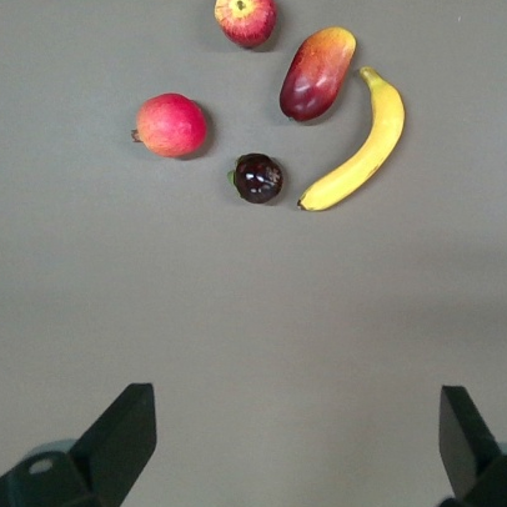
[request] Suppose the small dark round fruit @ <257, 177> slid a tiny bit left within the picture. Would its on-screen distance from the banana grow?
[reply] yes
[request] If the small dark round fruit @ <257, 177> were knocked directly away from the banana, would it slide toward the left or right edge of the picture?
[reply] left
